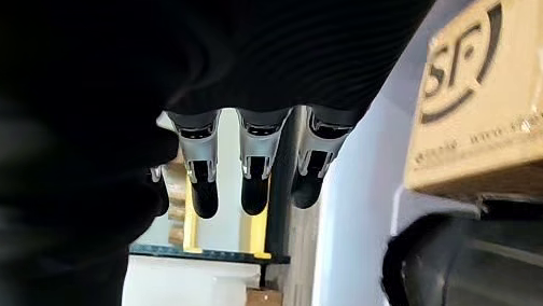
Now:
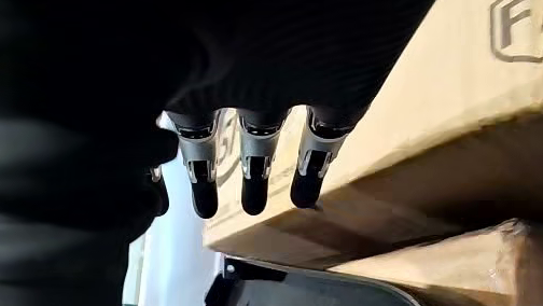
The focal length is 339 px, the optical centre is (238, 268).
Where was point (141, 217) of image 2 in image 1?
on the gripper
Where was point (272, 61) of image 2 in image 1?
on the gripper
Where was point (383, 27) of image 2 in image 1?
on the gripper
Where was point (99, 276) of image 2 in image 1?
on the gripper
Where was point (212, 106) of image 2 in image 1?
on the gripper
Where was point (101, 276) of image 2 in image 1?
on the gripper
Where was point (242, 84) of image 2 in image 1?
on the gripper
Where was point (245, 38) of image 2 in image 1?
on the gripper
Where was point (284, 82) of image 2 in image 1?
on the gripper
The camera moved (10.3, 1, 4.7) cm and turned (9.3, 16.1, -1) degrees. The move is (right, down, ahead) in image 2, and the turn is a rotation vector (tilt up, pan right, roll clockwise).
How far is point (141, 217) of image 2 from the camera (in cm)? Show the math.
In image 1: it moves with the camera, so can't triangulate
Depth by eye ≈ 6.3 cm
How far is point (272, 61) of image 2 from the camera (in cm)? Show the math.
In image 1: it moves with the camera, so can't triangulate
Depth by eye ≈ 6.6 cm
